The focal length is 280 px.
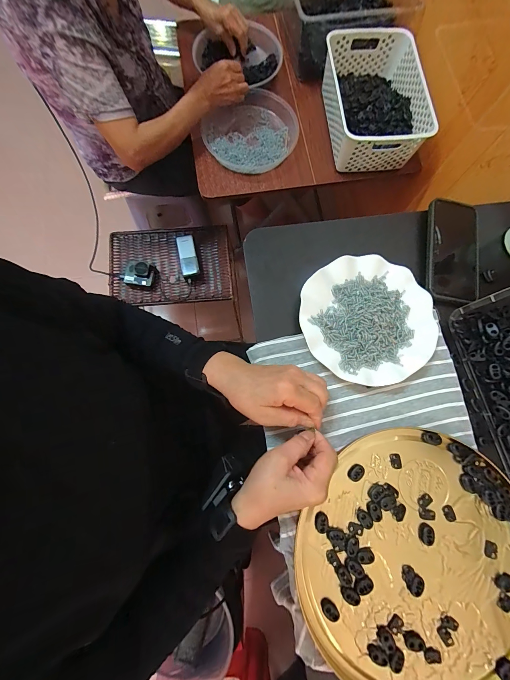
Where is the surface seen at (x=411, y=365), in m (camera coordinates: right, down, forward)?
(0.211, 0.034, 0.385)

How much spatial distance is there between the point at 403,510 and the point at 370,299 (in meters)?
0.274

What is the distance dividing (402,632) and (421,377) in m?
0.301

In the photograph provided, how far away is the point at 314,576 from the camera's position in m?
0.341

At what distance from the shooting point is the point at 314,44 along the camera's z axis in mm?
721

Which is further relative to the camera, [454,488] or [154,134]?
[154,134]

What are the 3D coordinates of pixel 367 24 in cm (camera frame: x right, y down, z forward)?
(26.9, -75.8, 68.3)

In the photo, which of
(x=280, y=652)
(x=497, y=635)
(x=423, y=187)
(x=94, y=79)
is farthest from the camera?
(x=280, y=652)

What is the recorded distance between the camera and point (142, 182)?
2.895ft

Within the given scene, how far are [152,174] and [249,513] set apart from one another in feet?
3.026

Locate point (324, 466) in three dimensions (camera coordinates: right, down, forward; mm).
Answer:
(73, 132, 297)

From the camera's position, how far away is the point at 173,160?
80.2 centimetres

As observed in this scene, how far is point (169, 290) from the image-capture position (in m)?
0.874

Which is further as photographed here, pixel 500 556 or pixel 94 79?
pixel 94 79

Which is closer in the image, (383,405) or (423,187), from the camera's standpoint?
(383,405)

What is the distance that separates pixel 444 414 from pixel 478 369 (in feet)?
0.263

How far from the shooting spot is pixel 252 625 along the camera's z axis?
0.949 m

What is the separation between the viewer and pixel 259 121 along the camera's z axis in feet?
2.442

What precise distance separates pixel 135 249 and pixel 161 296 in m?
0.184

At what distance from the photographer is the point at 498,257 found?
1.555 feet

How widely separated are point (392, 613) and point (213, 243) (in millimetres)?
890

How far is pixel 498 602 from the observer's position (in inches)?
13.38

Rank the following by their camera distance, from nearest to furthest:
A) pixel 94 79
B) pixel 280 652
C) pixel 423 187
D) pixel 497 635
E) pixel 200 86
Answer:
pixel 497 635, pixel 94 79, pixel 200 86, pixel 423 187, pixel 280 652
